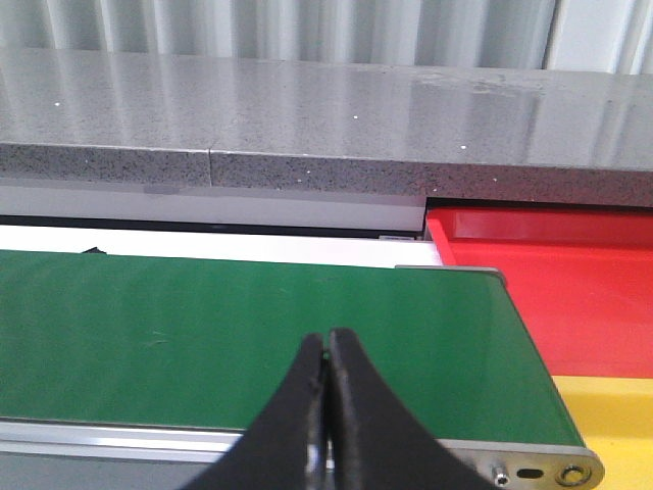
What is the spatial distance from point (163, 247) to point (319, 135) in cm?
20.6

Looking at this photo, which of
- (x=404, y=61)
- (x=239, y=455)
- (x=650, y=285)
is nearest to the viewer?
(x=239, y=455)

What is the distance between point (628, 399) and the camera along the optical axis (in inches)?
12.34

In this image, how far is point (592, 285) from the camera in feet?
1.556

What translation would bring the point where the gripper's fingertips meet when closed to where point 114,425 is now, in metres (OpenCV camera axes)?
(-0.099, 0.056, 0.117)

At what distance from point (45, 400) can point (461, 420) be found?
0.199 metres

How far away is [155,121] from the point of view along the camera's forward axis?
578 millimetres

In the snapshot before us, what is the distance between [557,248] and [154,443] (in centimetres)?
45.0

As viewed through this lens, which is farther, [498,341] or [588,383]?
[588,383]

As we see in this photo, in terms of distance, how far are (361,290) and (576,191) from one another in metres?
0.294

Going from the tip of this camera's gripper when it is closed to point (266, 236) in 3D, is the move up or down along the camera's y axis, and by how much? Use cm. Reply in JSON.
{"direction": "up", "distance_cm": 2.8}

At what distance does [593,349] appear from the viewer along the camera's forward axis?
39.1 centimetres

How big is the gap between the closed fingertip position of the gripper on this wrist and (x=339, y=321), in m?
0.189

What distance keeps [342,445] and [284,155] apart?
0.437 meters

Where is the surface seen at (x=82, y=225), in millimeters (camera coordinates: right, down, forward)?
(-266, -9, 558)

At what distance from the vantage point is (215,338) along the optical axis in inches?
11.29

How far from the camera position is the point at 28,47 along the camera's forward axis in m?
0.966

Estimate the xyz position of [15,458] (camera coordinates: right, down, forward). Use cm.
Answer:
(-14.7, 10.8, 24.2)

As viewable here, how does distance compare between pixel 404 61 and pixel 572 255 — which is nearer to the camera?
pixel 572 255

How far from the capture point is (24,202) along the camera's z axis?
547 millimetres

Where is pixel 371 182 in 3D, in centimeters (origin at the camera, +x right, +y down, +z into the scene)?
(4.9, -5.2, 50.9)

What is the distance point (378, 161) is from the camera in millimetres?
498

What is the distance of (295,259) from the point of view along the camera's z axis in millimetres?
508

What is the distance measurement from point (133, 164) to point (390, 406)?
19.02 inches

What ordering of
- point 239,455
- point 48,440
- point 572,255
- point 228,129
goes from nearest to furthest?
point 239,455
point 48,440
point 572,255
point 228,129

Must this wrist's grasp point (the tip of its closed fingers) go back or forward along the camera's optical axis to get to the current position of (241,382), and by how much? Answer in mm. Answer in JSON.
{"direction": "forward", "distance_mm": 141}

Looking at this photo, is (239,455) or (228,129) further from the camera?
(228,129)
